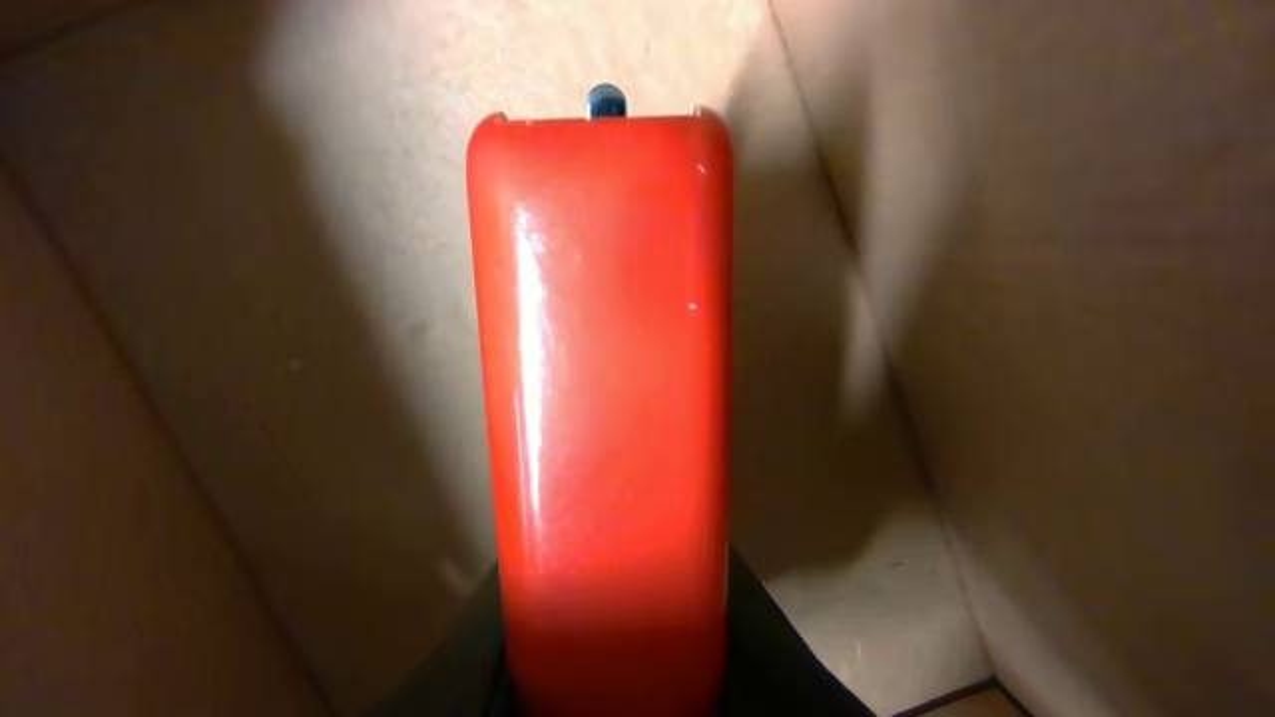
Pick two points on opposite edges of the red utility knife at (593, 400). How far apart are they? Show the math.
True size ~ 2.1 cm
Edges: (487, 400), (728, 400)
Size in the image = 728 - 487 = 241 px
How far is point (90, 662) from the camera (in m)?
0.088
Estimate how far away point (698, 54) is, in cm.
10.9
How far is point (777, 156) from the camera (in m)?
0.113
